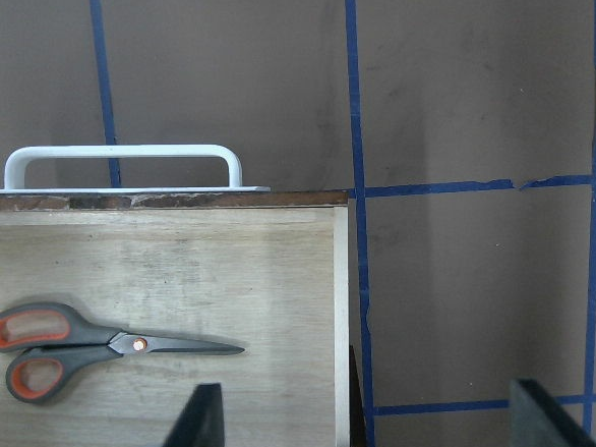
- the handle at (35, 324) offset from gripper (L/R): left 23.9 centimeters
- the handle at (35, 324) camera distance: 36.3 centimeters
